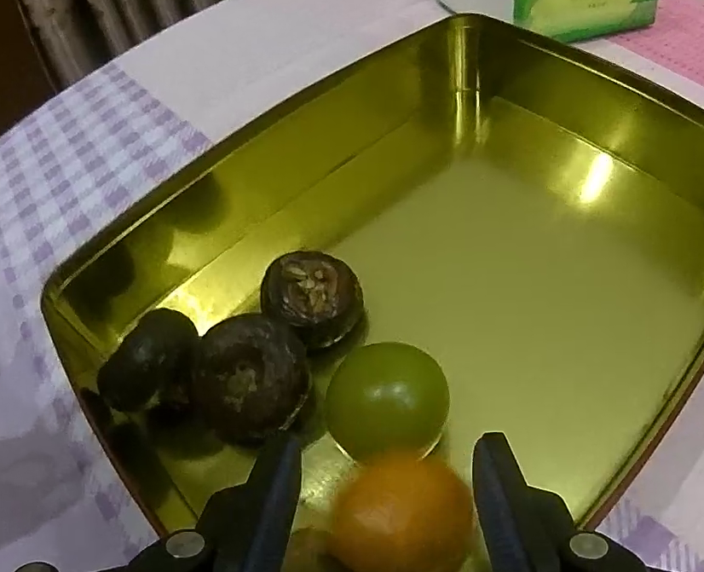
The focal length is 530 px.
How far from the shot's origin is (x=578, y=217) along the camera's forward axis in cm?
20.7

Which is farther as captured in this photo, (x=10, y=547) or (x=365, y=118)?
(x=365, y=118)

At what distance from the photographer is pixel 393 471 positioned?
12.6 centimetres

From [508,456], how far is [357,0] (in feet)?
1.235

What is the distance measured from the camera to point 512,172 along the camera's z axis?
0.228 meters

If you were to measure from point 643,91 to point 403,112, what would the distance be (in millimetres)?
115

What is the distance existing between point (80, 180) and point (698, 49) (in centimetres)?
42.2

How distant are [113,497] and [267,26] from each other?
1.115ft

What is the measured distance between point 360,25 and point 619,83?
0.205m

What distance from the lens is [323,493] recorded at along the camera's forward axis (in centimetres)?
15.9

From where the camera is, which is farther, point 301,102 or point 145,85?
point 145,85

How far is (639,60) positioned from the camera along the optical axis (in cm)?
28.4

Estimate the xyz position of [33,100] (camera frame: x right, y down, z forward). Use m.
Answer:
(-0.711, -0.418, 0.967)

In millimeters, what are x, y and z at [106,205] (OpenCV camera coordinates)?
(-135, -45, 265)

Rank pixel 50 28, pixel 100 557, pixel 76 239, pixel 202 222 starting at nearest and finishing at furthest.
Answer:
1. pixel 100 557
2. pixel 202 222
3. pixel 76 239
4. pixel 50 28

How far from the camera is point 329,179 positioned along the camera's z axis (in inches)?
9.48

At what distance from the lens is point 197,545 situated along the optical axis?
7.6 centimetres

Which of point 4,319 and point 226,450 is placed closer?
point 226,450

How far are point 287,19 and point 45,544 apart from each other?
374mm

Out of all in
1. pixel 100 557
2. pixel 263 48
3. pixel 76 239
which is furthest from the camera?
pixel 263 48

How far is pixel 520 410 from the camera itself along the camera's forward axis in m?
0.164

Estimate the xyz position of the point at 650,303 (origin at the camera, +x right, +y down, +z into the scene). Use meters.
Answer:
(0.113, 0.006, 0.178)

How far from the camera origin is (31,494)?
0.173 meters
